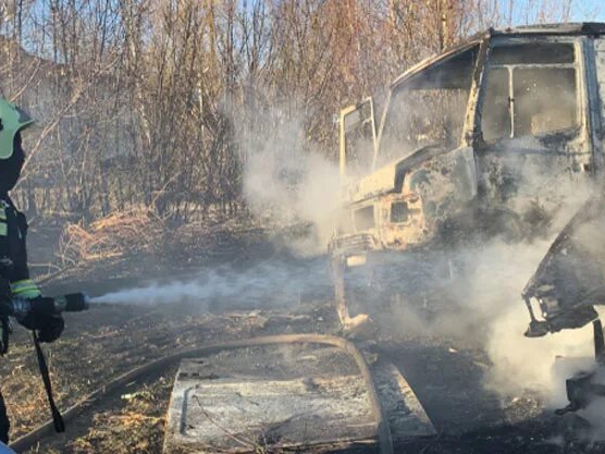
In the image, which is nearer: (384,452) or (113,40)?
(384,452)

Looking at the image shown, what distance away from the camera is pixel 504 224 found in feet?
16.5

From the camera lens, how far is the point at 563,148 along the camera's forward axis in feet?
16.4

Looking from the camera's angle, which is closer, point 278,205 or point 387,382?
point 387,382

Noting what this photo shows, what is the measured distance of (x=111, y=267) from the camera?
31.4ft

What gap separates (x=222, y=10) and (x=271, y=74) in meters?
1.57

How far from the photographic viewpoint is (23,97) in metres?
10.4

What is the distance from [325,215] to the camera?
1125cm

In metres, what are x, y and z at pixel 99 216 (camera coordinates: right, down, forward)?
(-3.65, -0.20, 11.78)

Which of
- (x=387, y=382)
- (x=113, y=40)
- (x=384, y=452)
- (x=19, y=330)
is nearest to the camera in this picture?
(x=384, y=452)

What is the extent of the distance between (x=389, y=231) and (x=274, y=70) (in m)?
8.71

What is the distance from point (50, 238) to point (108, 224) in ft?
5.57

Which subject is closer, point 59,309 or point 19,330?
point 59,309

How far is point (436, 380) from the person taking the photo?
16.5 feet

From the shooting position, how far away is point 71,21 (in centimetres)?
1123

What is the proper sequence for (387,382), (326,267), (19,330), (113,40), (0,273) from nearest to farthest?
(0,273) < (387,382) < (19,330) < (326,267) < (113,40)

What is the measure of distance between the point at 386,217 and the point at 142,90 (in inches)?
305

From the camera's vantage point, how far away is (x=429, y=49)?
1362cm

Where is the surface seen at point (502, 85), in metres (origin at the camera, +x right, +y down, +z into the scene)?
(1.56, -1.11, 5.30)

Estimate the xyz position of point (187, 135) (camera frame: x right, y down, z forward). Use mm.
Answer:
(-2122, -1690, 12197)

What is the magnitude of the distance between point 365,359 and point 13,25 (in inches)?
318

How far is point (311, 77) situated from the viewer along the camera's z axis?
13711mm

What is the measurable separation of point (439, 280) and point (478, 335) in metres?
0.62
